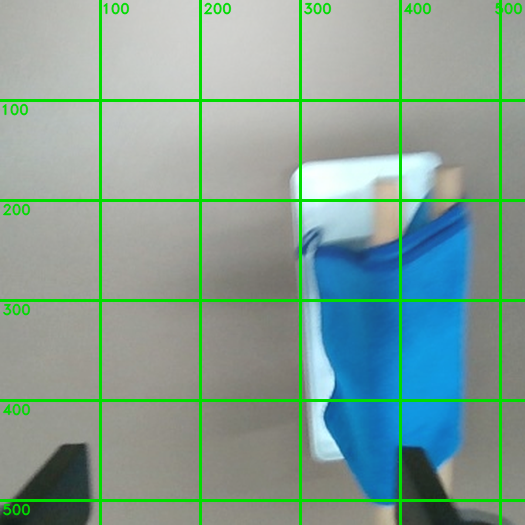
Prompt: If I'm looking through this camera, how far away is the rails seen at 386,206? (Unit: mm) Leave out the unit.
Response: 278

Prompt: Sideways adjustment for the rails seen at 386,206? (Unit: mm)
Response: 65 to the right

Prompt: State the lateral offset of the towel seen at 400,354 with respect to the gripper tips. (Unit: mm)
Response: 77 to the right

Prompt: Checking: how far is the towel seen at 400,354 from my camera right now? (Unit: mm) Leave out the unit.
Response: 297

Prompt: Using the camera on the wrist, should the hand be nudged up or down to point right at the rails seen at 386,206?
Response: up

